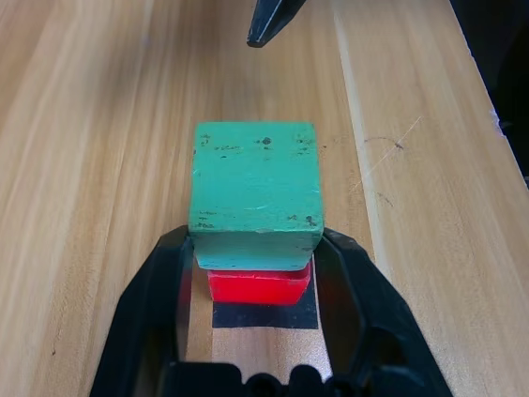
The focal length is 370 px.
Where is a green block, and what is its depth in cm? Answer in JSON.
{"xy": [253, 194], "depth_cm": 10.7}
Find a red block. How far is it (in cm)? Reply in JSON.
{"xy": [259, 286], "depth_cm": 15.0}
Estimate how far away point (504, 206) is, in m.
0.197
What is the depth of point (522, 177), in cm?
20.6
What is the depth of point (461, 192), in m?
0.202
